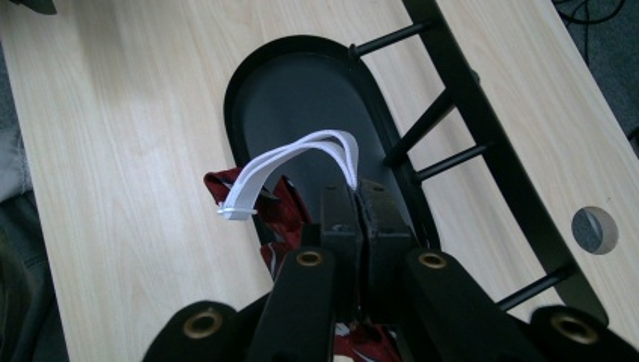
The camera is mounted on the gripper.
Prompt: Tell me if pixel [359, 255] is nearer to the camera than 0.05 m.
Response: No

Prompt: What is the distance between the camera and pixel [342, 122]?
Response: 0.341 m

Prompt: Figure out whether pixel [562, 17] or pixel [403, 325] is nearer the camera.
Response: Pixel [403, 325]

Prompt: How far would I have to move to get from pixel [342, 122] to pixel [68, 334] in a straight line?
Response: 0.324 m

